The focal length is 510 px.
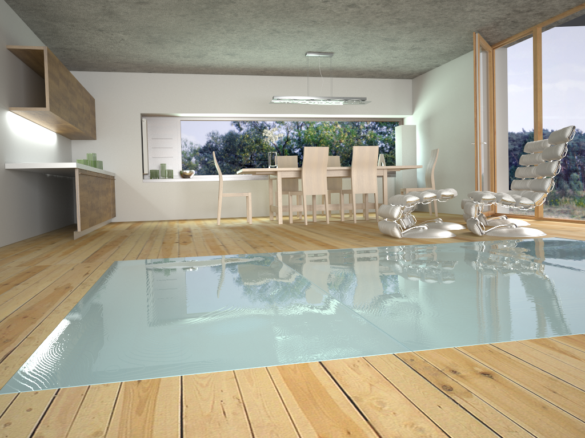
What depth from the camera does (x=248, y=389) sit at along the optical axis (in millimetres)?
1235

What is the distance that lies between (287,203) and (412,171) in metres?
2.29

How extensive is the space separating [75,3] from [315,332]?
4909mm

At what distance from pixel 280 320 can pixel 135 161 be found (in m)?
7.06

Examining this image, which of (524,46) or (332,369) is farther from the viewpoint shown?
(524,46)

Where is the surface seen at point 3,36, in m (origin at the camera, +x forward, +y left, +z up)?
(5.04, 2.87, 1.67)

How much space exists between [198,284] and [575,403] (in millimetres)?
1864

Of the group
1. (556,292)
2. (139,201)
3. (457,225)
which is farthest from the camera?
(139,201)

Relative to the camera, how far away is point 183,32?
247 inches

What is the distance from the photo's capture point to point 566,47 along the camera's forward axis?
232 inches

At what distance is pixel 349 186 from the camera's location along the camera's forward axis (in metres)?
9.19

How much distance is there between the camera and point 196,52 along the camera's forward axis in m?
7.21

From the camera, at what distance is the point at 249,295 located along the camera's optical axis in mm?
2329

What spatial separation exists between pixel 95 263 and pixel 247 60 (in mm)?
4997

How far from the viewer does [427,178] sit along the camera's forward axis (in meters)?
7.77

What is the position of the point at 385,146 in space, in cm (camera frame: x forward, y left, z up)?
(979, -181, 111)

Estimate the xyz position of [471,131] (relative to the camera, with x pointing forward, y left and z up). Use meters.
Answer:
(7.57, -2.68, 1.08)

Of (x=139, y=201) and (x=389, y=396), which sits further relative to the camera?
(x=139, y=201)

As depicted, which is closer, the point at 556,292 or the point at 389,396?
the point at 389,396

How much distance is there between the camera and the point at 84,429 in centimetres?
105

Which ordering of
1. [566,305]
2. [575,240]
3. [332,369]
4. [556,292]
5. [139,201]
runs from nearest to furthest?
[332,369]
[566,305]
[556,292]
[575,240]
[139,201]

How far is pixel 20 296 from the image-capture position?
8.01 ft

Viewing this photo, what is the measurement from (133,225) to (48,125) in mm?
1807
